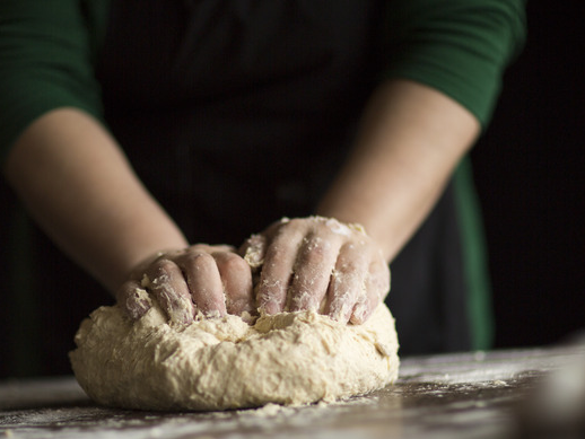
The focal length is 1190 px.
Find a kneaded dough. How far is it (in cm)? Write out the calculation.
Position in the image: (230, 360)
Edges: (70, 360), (395, 356)
Size in the image = sqrt((395 - 70)^2 + (360 - 356)^2) = 325 px
True size ≈ 21.0 cm
Distance = focal length * true size / size in the image = 1190 * 21.0 / 325 = 76.9 cm
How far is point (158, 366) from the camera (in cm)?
76.3
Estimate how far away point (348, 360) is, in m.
0.77
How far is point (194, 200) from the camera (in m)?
1.09
